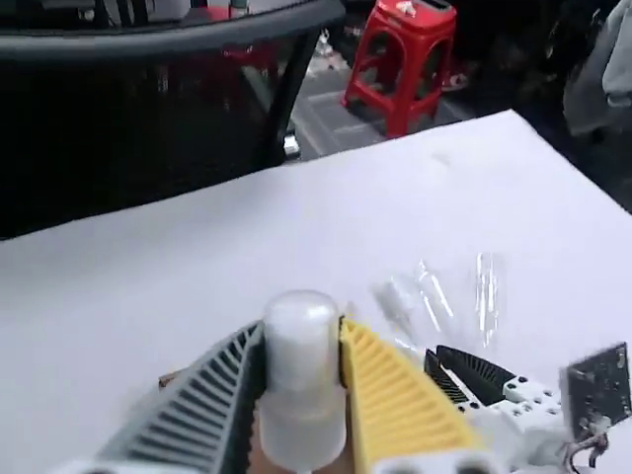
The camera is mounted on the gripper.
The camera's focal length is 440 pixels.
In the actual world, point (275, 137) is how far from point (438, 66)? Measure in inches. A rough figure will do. The distance separating point (275, 137) and point (438, 66) is roughly 56 inches.
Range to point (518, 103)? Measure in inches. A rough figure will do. Point (518, 103) appears at a camera distance of 74 inches.
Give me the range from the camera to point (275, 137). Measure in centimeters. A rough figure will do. Point (275, 137) lies at roughly 74 centimeters from the camera.
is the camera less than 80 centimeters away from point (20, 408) yep
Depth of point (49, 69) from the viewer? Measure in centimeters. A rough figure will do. Point (49, 69) sits 50 centimeters from the camera.
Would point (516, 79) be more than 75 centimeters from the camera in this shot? yep
